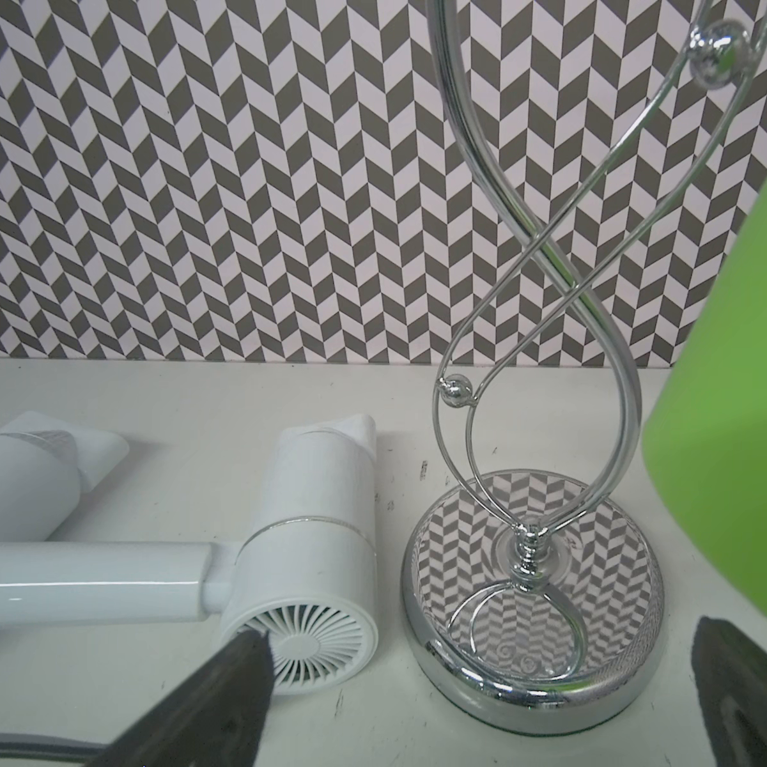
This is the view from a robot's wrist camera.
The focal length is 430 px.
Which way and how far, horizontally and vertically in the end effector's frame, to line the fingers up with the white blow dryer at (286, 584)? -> 7.5 centimeters left, 6.4 centimeters down
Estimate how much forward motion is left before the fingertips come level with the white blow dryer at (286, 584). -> 7.0 centimeters
